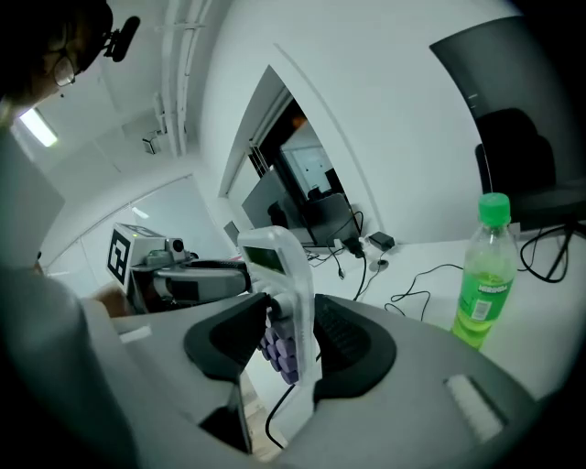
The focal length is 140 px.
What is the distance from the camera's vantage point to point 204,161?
1.994 m

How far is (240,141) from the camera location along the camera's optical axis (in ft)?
3.471

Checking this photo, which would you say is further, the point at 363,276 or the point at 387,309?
the point at 363,276

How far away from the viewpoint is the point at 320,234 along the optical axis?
26.87 inches

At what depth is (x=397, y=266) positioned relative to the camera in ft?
1.168

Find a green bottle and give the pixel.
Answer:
[482, 274]

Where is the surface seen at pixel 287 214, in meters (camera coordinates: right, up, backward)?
(-0.029, 0.070, -0.599)

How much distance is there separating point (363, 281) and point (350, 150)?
0.470m

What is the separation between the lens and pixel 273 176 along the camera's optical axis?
0.523 metres

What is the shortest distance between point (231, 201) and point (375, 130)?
228.6 cm

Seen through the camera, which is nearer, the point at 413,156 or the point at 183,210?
the point at 413,156

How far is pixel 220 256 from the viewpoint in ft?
7.232

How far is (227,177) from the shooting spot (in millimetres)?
1636

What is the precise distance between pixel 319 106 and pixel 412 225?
0.598 m

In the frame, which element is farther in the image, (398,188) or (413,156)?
(398,188)

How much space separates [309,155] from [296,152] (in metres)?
0.127

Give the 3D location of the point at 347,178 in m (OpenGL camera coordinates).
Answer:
(0.221, 0.217, -0.530)

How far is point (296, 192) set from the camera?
44.81 inches
